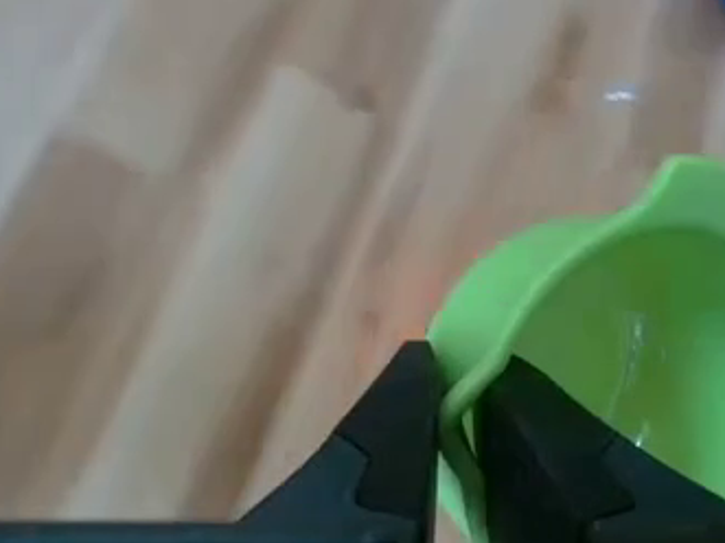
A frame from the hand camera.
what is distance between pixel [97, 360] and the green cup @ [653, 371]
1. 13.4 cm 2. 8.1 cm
1

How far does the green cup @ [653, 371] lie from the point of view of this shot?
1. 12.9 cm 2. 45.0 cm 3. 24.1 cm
1

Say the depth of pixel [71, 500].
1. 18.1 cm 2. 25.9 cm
1

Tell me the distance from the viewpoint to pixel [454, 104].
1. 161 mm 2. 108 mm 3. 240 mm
3

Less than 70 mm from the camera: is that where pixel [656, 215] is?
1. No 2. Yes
1

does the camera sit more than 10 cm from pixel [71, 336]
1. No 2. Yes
2

